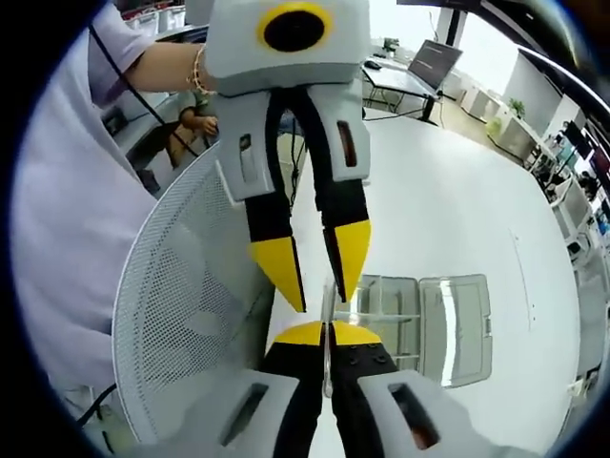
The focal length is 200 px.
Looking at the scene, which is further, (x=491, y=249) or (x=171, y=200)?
(x=491, y=249)

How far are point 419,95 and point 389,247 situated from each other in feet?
2.074

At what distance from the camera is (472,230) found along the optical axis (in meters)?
0.364

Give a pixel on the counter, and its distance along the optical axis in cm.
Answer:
(458, 219), 37.6 cm

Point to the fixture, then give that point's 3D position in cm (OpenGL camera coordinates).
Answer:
(419, 327), at (13.0, -12.6, -21.8)

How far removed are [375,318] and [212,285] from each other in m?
0.217

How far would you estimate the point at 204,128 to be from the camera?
2.514 feet

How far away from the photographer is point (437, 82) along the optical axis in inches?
20.01

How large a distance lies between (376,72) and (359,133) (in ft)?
2.936

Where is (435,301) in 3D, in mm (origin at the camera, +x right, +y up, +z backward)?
(161, -99, -238)

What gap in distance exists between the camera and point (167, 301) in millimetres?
164

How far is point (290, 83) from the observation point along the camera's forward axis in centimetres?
8.4

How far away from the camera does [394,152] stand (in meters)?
0.478

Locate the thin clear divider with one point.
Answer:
(329,304)

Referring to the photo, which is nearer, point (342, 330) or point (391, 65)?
point (342, 330)

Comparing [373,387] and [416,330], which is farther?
[416,330]

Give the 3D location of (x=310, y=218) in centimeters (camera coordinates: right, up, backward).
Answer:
(-1.8, 2.2, -34.9)

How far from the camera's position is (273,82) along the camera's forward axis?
80 mm

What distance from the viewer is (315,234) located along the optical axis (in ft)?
1.097

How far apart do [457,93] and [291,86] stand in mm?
5252
